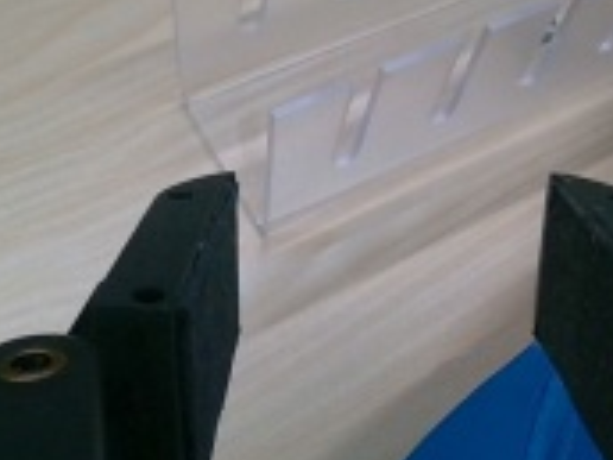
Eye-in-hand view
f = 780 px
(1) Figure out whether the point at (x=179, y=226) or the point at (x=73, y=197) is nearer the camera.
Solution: The point at (x=179, y=226).
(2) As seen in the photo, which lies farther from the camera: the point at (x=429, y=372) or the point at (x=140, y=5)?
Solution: The point at (x=140, y=5).
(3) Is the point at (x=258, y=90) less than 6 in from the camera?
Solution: No.
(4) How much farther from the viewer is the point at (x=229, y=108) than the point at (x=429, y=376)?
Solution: 1.7 in.
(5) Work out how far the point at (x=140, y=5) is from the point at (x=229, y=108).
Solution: 2.5 in.
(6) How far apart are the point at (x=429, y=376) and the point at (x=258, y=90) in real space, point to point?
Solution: 4.9 in.
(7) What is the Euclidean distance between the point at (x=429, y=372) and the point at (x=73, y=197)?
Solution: 5.2 in.
